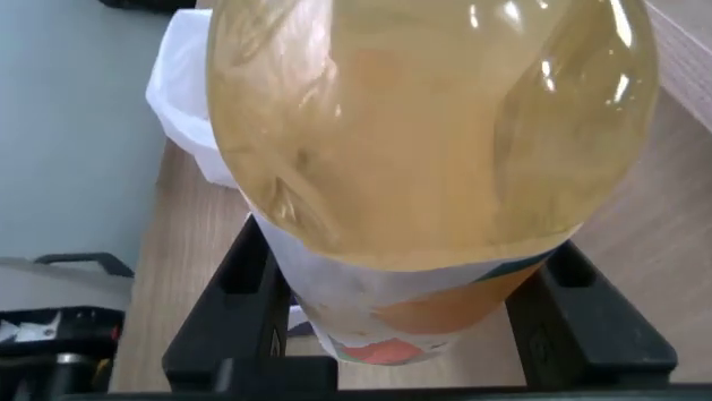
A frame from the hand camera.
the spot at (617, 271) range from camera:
0.356 m
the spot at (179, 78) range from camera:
0.299 m
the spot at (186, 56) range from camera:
0.304 m
